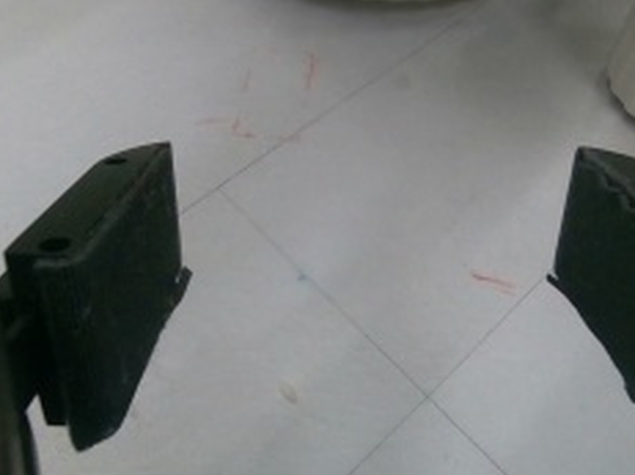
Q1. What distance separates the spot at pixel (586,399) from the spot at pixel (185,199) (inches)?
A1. Around 5.2 in, point to point.

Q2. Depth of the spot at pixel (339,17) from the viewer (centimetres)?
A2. Roughly 23.7 cm from the viewpoint.

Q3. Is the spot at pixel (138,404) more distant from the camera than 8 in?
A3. no

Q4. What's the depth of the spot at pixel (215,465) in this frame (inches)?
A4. It's roughly 6.0 in from the lens.

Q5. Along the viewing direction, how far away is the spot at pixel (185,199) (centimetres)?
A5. It's about 19.3 cm away.

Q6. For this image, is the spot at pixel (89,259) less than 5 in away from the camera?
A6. yes

